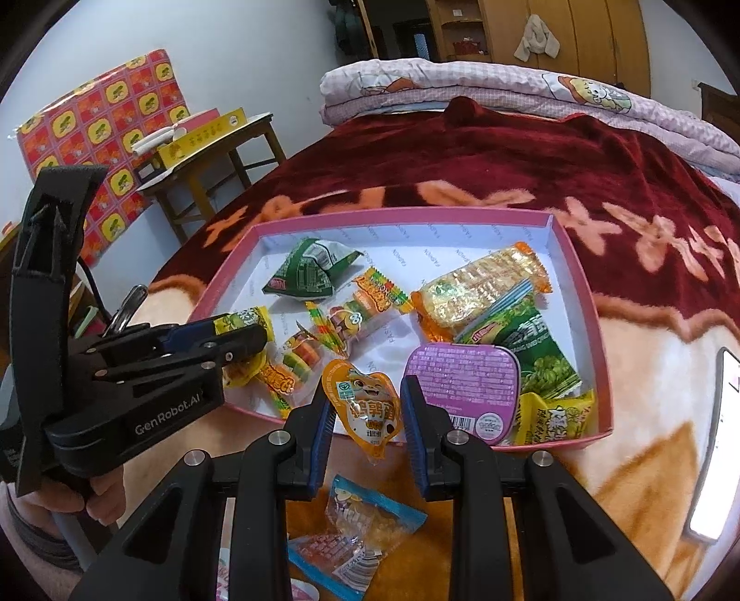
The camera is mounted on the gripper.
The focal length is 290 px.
What's the additional depth of the blanket at 509,153 compared with the purple tin at 463,384? Give it in centimetres. Tell me briefly. Answer: 24 cm farther.
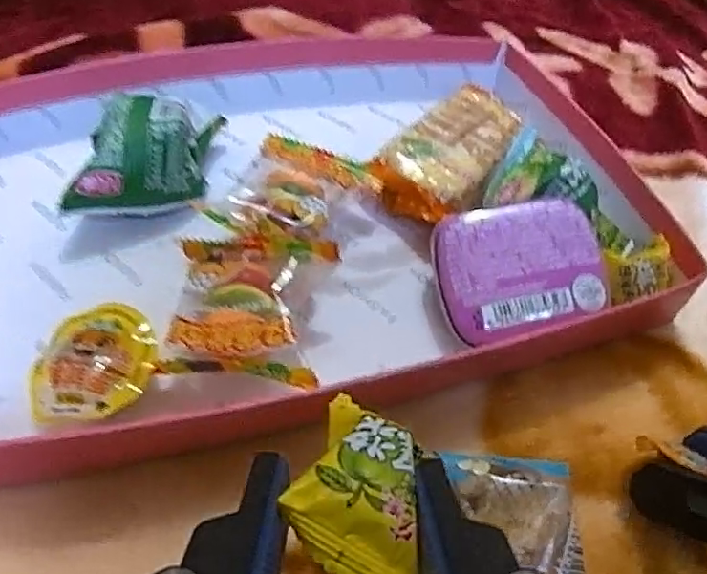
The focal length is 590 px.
What's the additional depth of point 381,284 compared with the yellow candy packet at 355,512? Give it in centimetres. Tell me briefly. Answer: 11 cm farther.
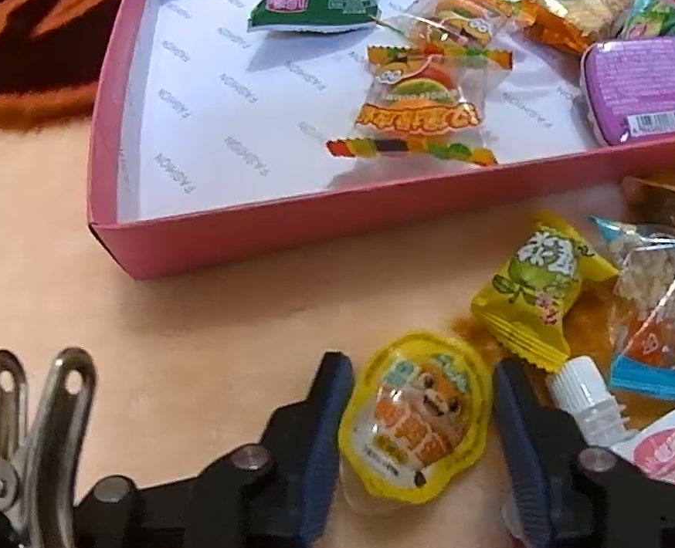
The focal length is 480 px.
What's the additional depth of the orange packet at 581,2 compared with the pink tray at 439,214? Give it in centimetres. Tell me briefly. Answer: 2 cm farther.
